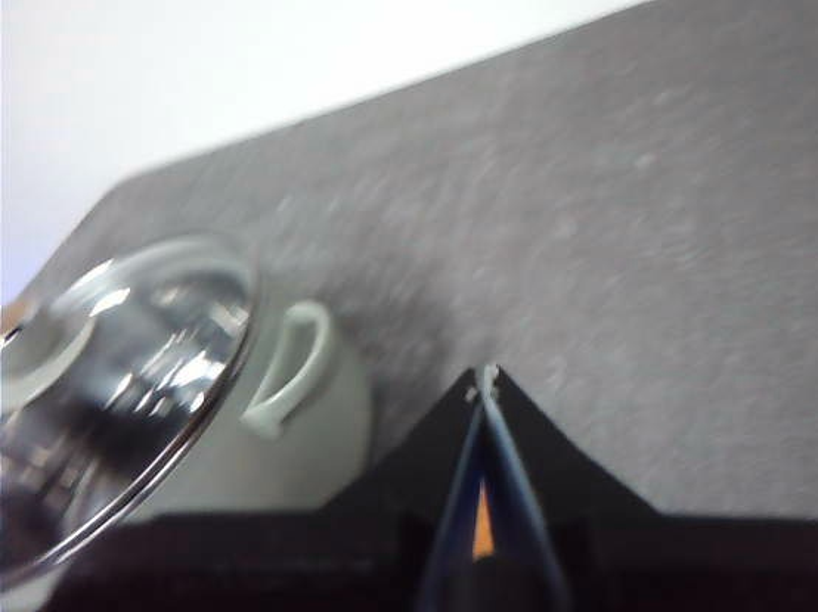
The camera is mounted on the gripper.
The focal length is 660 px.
(1) Would the pot at pixel x=174, y=384 be close enough for the gripper if its fingertips can move just 70 cm? (Y/N)
Solution: Y
(2) What direction should the gripper shift laterally to get farther from the lid?
Solution: right
